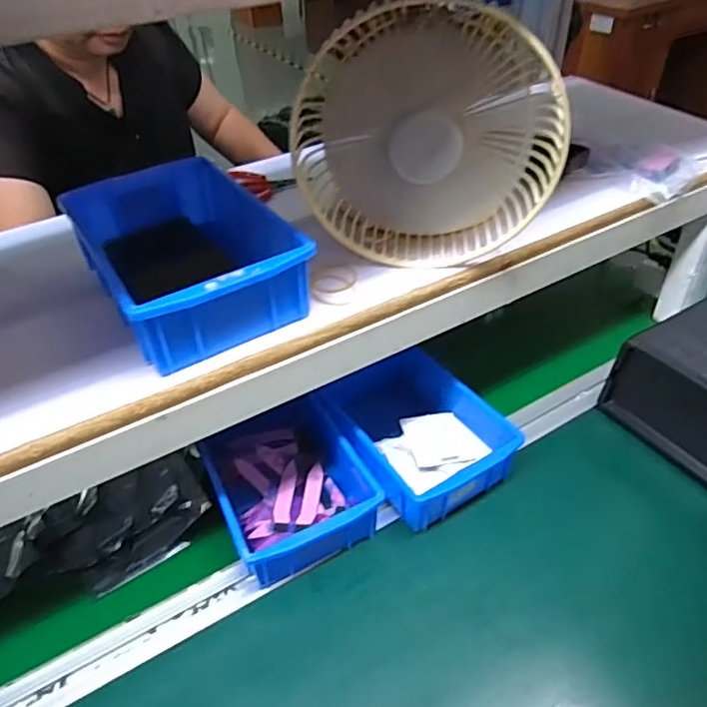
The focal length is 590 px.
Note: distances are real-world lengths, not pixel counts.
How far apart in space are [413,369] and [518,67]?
34.3 cm

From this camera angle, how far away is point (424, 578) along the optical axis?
53.4cm

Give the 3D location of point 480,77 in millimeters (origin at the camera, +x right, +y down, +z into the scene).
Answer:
(92, -199, 426)

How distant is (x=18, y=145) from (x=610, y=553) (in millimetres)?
862

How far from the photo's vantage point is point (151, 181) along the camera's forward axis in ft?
1.663

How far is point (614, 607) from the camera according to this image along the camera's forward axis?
515mm

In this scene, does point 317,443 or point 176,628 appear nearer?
point 176,628

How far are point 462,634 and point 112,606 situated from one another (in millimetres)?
311

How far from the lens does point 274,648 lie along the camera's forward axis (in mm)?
490

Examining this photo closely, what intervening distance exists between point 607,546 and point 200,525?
38.8 cm

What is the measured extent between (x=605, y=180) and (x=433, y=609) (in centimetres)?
44.0

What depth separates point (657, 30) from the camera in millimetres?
2242

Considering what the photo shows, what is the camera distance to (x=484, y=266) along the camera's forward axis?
1.637 ft

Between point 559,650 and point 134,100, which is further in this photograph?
point 134,100

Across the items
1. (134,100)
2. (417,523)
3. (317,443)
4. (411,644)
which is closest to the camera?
(411,644)

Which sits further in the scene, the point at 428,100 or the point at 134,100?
the point at 134,100

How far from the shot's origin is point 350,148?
0.456m

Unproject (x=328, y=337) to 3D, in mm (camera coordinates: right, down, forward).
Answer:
(-19, -12, 448)

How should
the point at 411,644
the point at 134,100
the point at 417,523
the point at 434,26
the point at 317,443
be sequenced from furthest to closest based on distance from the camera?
the point at 134,100, the point at 317,443, the point at 417,523, the point at 411,644, the point at 434,26

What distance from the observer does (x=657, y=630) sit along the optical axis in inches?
19.30

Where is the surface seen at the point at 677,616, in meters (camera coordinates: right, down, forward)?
(0.273, 0.221, 0.497)

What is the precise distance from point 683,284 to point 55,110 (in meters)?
0.870

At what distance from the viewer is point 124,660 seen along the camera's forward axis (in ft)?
1.601
